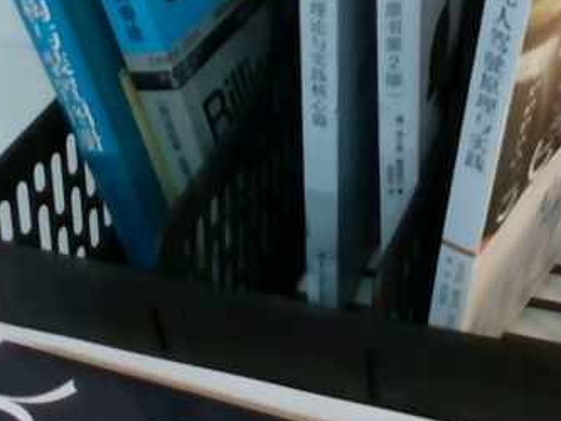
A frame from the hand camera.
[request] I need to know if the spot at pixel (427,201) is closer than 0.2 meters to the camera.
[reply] no
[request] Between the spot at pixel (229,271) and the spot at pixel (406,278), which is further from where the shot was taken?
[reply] the spot at pixel (229,271)
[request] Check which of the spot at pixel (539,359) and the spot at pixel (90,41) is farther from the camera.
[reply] the spot at pixel (90,41)
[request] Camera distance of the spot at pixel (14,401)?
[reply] about 0.354 meters
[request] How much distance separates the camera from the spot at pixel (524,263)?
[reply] about 0.395 meters
